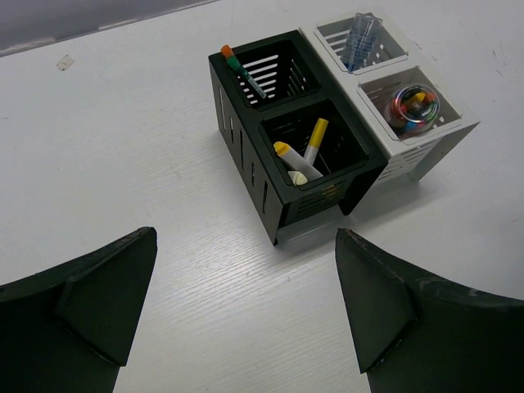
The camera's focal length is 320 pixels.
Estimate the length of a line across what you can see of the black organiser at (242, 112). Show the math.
Actual size ≈ 20.0 cm
Edge pixels: (256, 42), (331, 206)
Size in the image = √((331 - 256)² + (206 - 42)²) = 180 px
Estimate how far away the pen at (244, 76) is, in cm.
33.0
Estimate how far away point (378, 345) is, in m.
0.096
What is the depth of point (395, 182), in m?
0.427
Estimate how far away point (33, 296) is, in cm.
7.0
